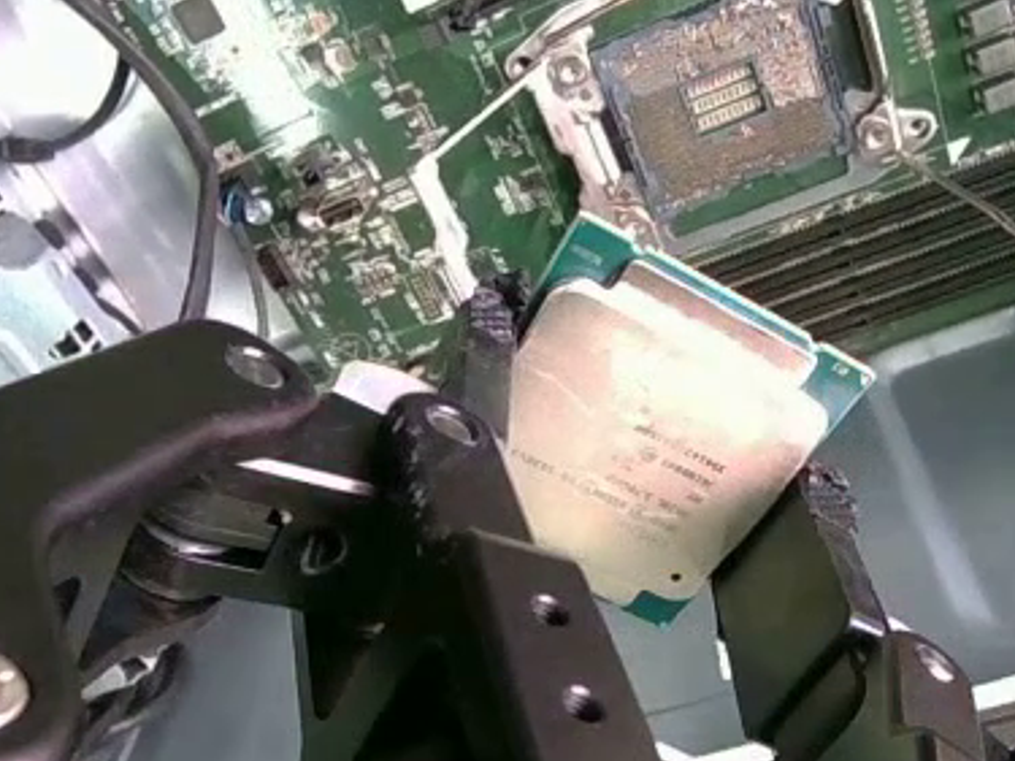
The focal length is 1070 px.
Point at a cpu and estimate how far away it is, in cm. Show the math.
Location: (650, 434)
Endpoints: (521, 330), (766, 505)
Size in pixels = √((766 − 521)² + (505 − 330)²) = 301 px
Physical size ≈ 4.3 cm
Depth = focal length × physical size / size in pixels = 1070 × 4.3 / 301 = 15.3 cm
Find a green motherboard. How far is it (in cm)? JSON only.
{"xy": [328, 98], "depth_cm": 29.2}
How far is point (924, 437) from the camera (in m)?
0.30
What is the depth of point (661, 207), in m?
0.30
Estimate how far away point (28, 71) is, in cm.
30.2
